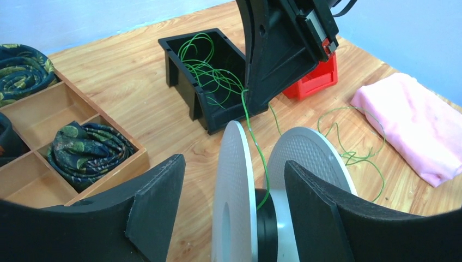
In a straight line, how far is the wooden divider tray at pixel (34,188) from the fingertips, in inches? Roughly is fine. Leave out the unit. 11
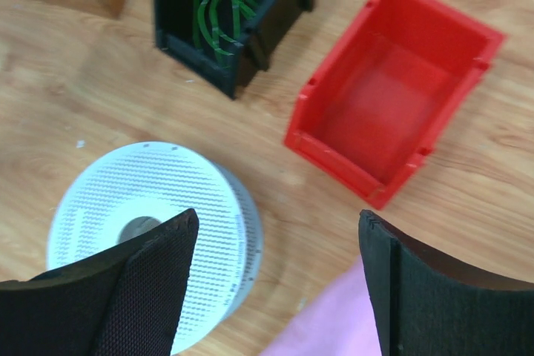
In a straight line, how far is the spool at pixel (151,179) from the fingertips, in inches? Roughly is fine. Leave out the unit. 8
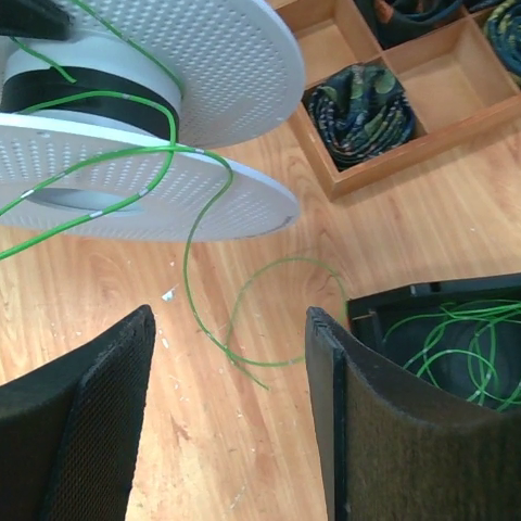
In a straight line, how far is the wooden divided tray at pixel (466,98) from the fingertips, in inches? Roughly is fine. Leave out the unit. 15
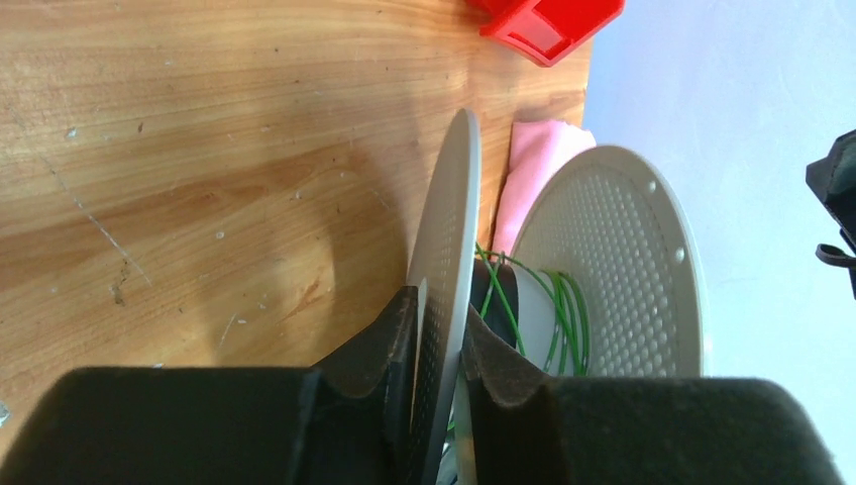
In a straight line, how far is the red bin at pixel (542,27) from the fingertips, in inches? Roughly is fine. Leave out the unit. 9
